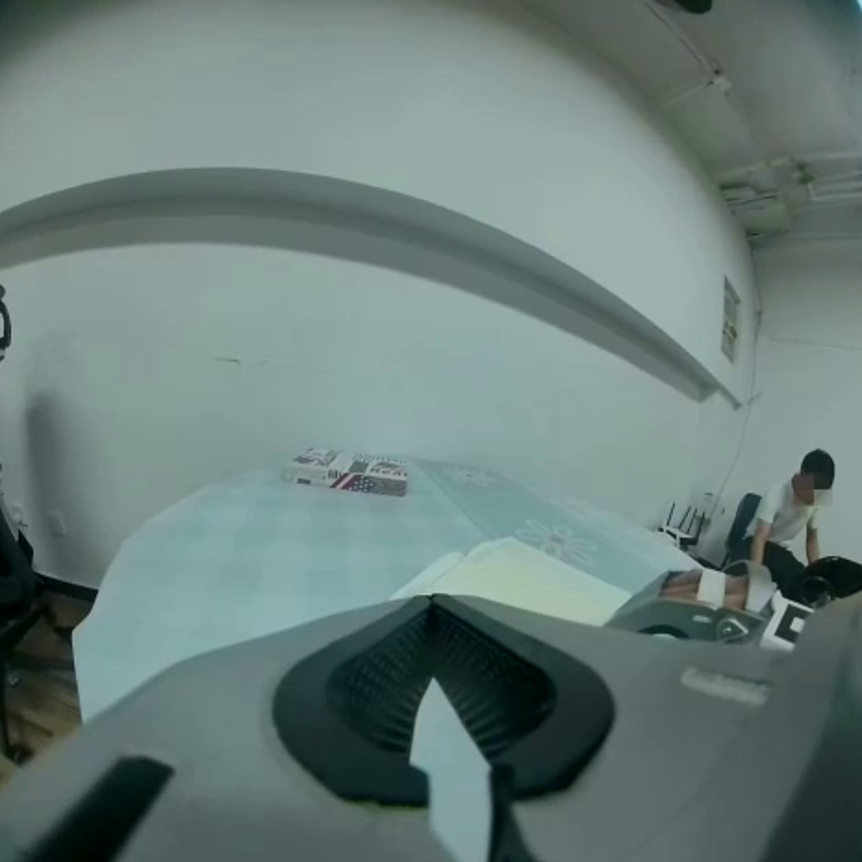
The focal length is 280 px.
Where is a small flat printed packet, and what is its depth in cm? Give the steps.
Pixel: (349, 471)
Endpoints: (287, 465), (407, 479)
Apparent span = √((407 − 287)² + (479 − 465)²) = 121 px
True span ≈ 25.4 cm
Distance = focal length × true span / apparent span = 280 × 25.4 / 121 = 58.8 cm
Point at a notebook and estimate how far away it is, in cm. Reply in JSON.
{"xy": [536, 571], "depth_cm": 36.9}
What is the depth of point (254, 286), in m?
0.651
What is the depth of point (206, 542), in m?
0.301
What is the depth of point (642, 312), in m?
0.881
